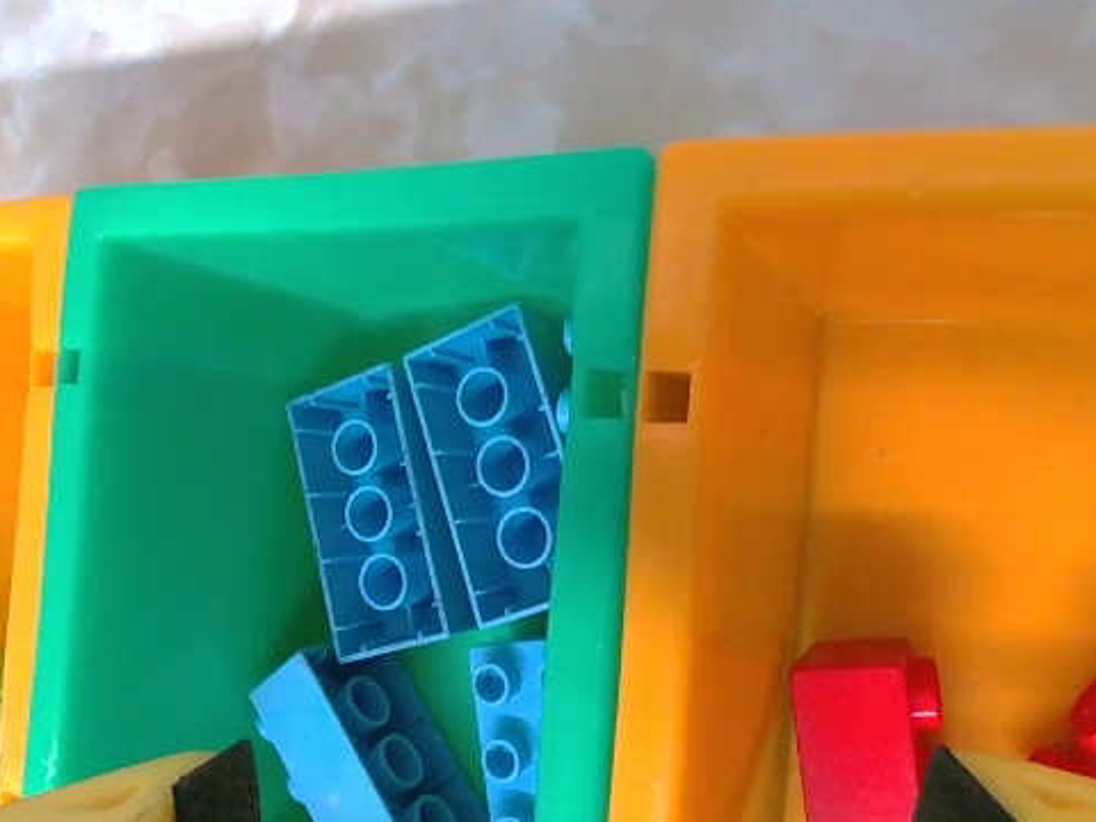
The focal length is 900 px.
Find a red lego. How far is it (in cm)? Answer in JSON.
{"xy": [868, 699], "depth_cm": 15.0}
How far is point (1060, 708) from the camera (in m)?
0.166
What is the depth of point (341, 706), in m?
0.199
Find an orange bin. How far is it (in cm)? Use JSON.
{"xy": [930, 350], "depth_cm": 17.7}
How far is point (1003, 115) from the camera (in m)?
0.176
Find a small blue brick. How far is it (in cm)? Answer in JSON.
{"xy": [382, 788], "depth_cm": 19.5}
